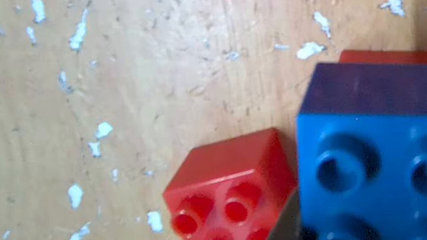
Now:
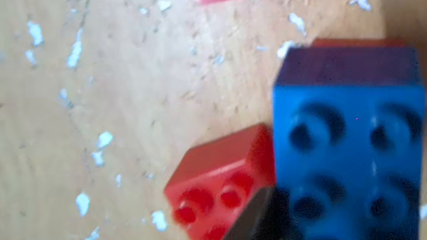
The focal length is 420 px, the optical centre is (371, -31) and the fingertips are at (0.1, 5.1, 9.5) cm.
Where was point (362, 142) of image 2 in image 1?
[401, 182]
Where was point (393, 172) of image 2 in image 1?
out of view
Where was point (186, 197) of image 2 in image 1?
[187, 203]
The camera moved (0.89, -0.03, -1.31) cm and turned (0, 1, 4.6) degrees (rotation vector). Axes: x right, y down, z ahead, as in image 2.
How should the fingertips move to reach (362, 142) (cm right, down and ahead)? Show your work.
In image 1: (401, 182)
Lens distortion: small
Corrected for the turn = (401, 182) rotated by (0, -1, -4.6) degrees = (411, 179)
Disparity in x = 411 - 362 = 49 px
Pixels from centre = 411 - 371 = 40 px
Depth = (focal length × move right - pixels from centre × move ahead) / disparity = (420 × 0.89 - 40 × (-1.31)) / 49 = (373.8 - (-52.4)) / 49 = 426.2 / 49 = 8.7 cm
Right of the camera ≈ -0.2 cm
Down from the camera ≈ 3.3 cm
Offset = (right, down, depth) - fingertips = (-0.2, 3.3, 8.7) - (0.1, 5.1, 9.5) = (-0.3, -1.8, -0.8) cm
If I closed now, would that point be between the fingertips? no
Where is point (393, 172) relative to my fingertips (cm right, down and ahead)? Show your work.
In image 1: out of view, so can't triangulate
Depth by eye ≈ 8.9 cm
Right of the camera ≈ 0.4 cm
Down from the camera ≈ 4.0 cm
Offset = (right, down, depth) - fingertips = (0.4, 4.0, 8.9) - (0.1, 5.1, 9.5) = (0.3, -1.1, -0.6) cm
If I closed now, would that point be between the fingertips? maybe
